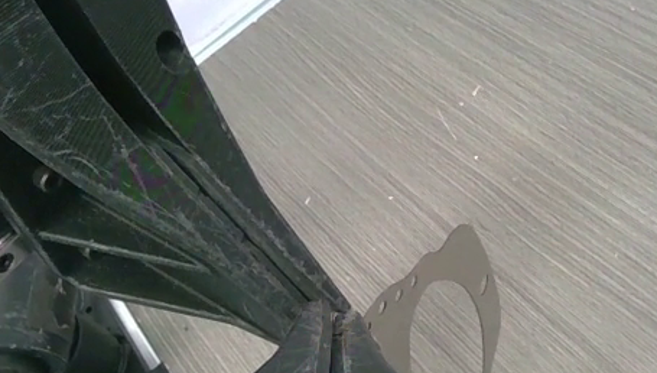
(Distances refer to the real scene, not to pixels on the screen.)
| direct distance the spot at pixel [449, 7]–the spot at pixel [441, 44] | 0.04 m |
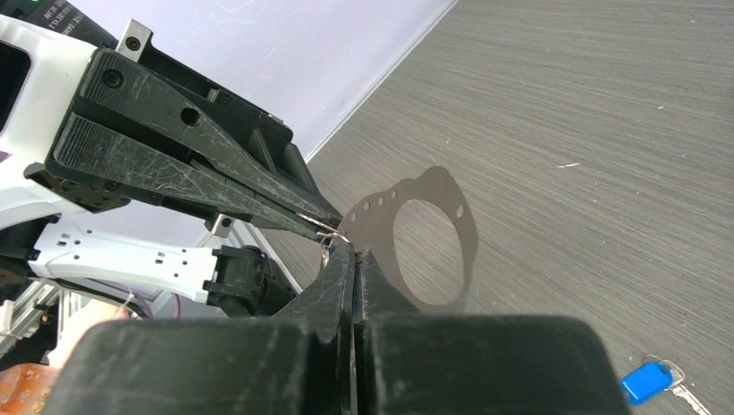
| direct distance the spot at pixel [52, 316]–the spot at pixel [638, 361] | 1.37 m |
